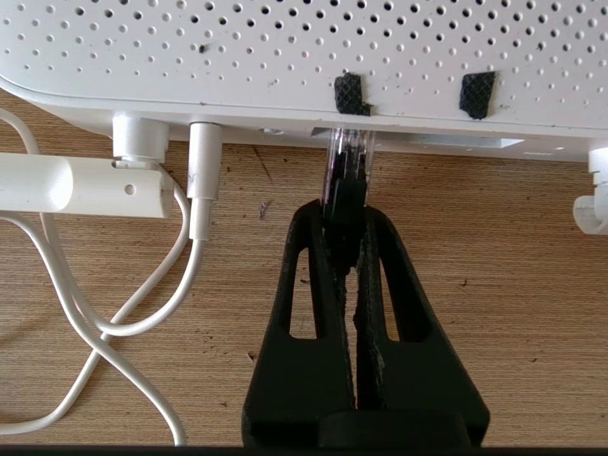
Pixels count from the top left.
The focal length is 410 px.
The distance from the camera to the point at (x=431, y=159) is 147 mm.
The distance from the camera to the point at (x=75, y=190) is 98 mm.
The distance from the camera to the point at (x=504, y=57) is 98 mm.
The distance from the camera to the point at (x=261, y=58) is 93 mm.
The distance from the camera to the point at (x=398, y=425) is 63 mm.
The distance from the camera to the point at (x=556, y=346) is 151 mm.
